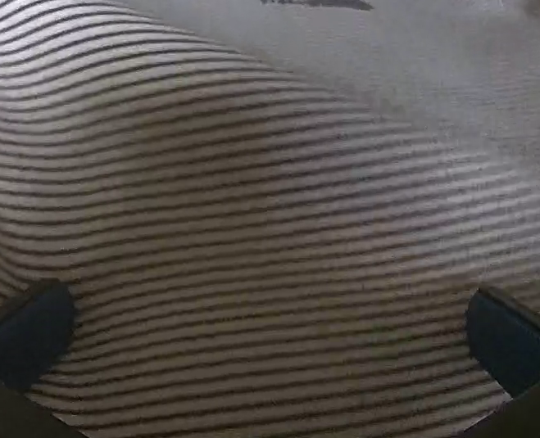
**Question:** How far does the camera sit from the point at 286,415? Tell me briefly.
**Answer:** Looking through the camera, the point at 286,415 is about 12.9 centimeters away.

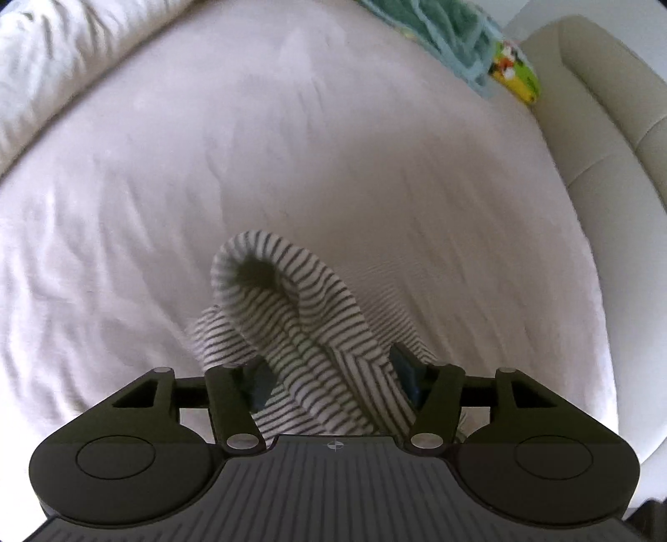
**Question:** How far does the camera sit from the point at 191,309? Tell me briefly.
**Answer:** Looking through the camera, the point at 191,309 is about 23.4 centimeters away.

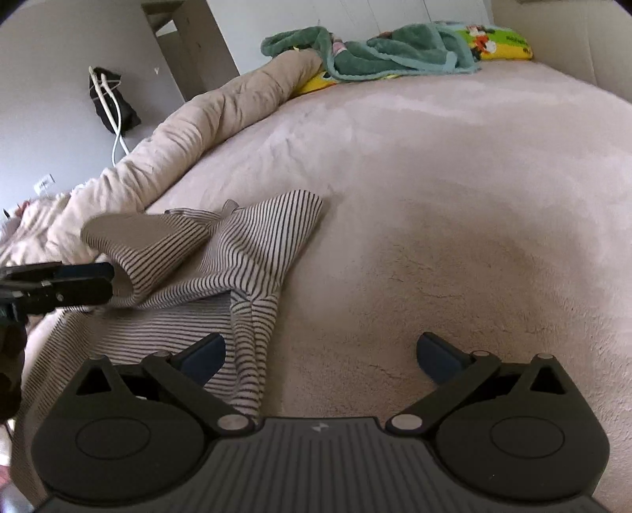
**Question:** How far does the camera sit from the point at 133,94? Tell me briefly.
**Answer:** Looking through the camera, the point at 133,94 is about 202.1 centimeters away.

